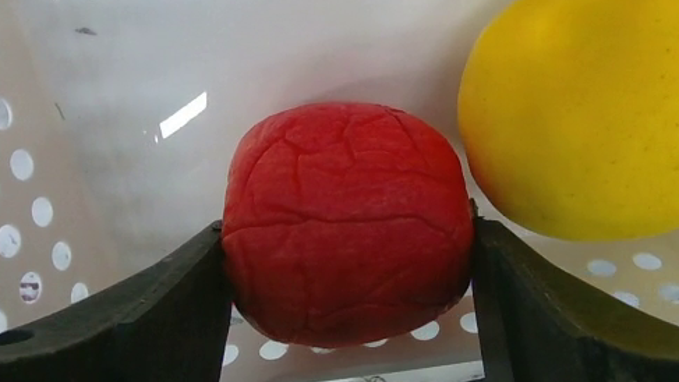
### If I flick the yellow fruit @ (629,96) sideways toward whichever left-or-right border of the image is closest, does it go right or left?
Right

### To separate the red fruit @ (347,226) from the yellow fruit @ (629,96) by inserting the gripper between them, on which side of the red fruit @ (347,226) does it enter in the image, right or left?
Right

